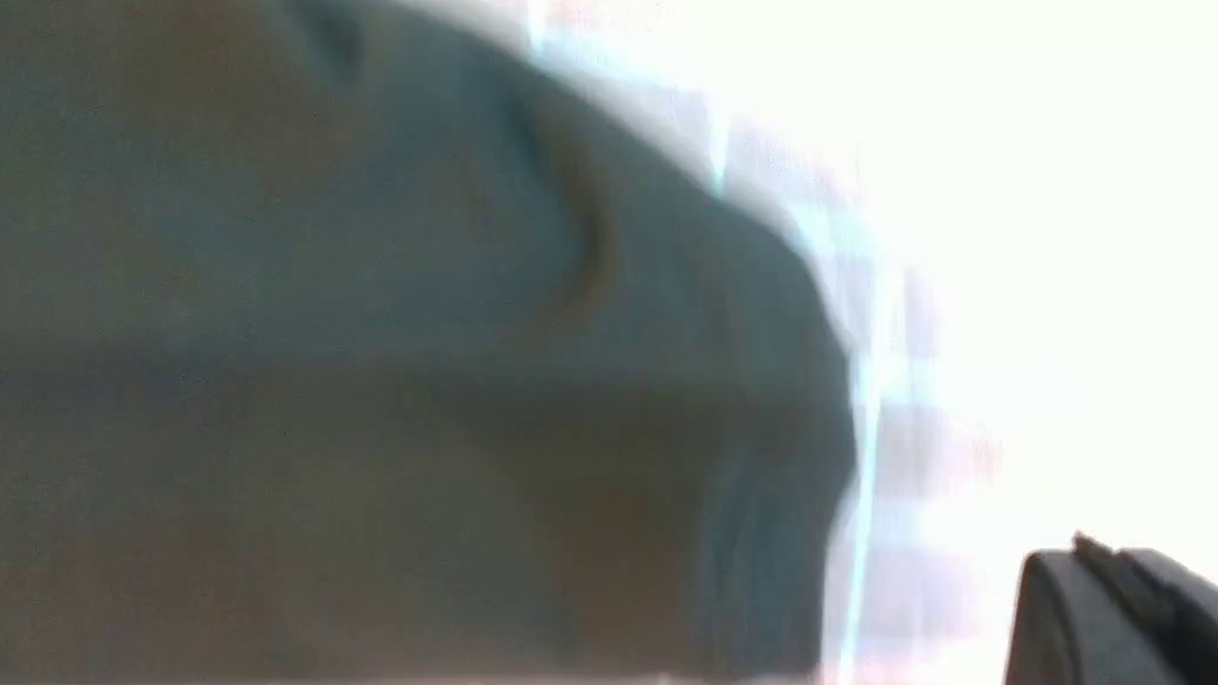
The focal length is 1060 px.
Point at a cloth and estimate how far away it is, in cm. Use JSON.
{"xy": [396, 390], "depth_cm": 25.3}
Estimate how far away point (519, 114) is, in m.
0.255
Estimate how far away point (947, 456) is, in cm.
28.0
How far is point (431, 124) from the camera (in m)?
0.251
